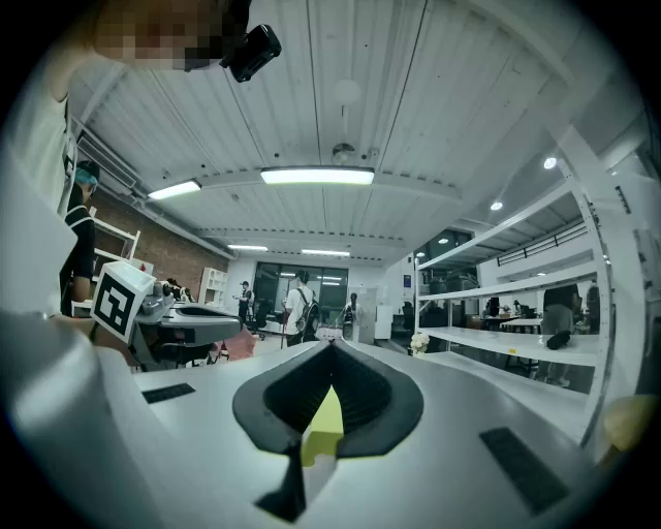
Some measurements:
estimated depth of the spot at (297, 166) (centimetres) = 139
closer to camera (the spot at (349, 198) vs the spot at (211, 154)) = spot at (211, 154)
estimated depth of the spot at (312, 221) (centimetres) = 315
